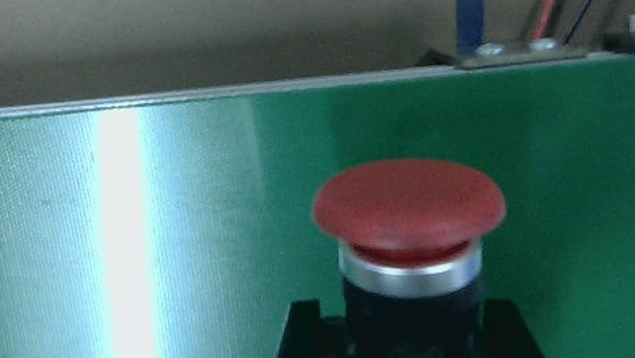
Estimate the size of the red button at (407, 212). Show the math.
True span: about 4.2 cm
Edges: (313, 212), (504, 212)
Span in pixels = 504 - 313 = 191 px
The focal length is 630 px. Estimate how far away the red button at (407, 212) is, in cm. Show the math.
Distance from the camera = focal length * true span / span in pixels = 630 * 4.2 / 191 = 13.9 cm
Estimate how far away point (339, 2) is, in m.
0.235
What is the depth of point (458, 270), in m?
0.133
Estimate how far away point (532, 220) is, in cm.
17.4
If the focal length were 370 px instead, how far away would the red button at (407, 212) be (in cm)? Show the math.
Distance from the camera = focal length * true span / span in pixels = 370 * 4.2 / 191 = 8.1 cm
